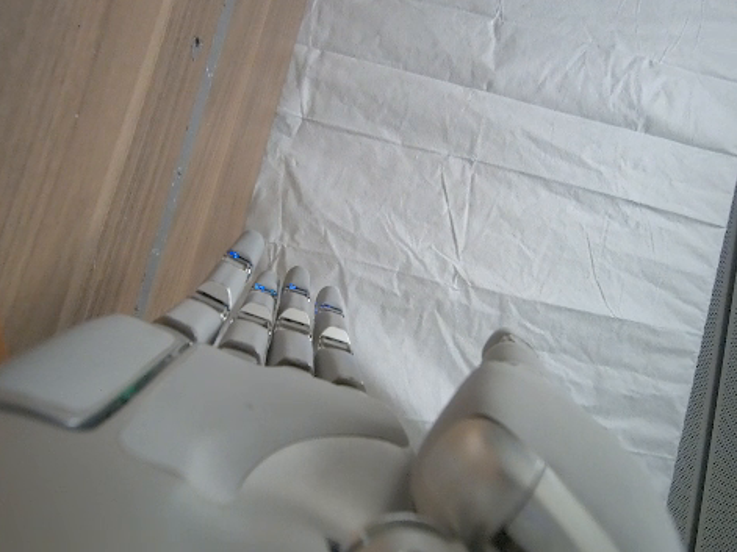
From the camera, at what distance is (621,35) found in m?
0.648

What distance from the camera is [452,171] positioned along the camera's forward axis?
1.952 feet

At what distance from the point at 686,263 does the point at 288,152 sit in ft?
2.366

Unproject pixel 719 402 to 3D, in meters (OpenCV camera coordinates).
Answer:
(1.186, 0.399, 1.248)

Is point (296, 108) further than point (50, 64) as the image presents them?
Yes

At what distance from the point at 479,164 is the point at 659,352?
0.444 metres

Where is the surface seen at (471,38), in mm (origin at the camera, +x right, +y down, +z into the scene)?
(173, -373, 606)

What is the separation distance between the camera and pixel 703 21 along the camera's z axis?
26.52 inches

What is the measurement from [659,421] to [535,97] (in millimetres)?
570

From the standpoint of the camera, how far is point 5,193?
13.2cm

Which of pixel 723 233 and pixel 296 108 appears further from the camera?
pixel 723 233

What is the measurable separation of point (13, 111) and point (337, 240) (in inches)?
16.61

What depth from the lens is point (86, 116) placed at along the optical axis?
0.165m

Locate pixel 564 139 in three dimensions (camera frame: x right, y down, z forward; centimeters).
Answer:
(33.7, -21.8, 62.7)

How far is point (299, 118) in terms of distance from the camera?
0.561 meters

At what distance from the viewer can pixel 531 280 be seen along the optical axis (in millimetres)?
600

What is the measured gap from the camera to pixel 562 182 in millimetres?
623

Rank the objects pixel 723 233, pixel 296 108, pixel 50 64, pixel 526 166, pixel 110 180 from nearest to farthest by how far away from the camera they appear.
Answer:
pixel 50 64
pixel 110 180
pixel 296 108
pixel 526 166
pixel 723 233

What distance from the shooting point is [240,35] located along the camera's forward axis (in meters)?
0.333

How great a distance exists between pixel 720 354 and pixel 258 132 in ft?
5.431

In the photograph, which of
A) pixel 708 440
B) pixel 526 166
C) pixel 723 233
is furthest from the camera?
pixel 708 440

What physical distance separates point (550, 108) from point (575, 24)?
0.145 m

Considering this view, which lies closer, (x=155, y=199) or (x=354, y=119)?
(x=155, y=199)
